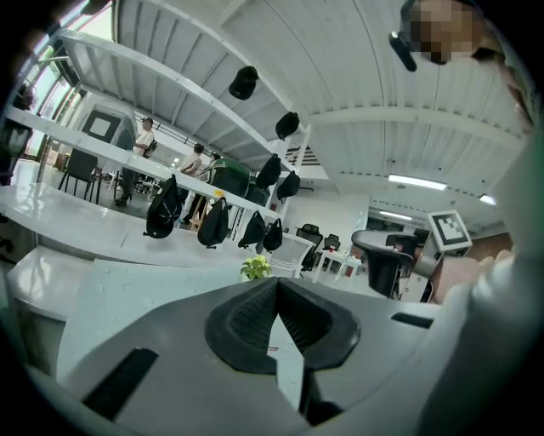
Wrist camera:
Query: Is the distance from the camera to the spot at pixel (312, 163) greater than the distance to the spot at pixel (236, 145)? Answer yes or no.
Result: yes
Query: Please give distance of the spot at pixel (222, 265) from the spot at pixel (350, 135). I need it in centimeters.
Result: approx. 286 centimetres
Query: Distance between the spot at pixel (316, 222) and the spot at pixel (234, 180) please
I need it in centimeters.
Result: approx. 423 centimetres
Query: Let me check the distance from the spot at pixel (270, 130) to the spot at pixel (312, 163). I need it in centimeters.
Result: approx. 336 centimetres
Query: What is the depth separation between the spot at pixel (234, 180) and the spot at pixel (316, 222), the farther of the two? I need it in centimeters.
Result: approx. 377 centimetres
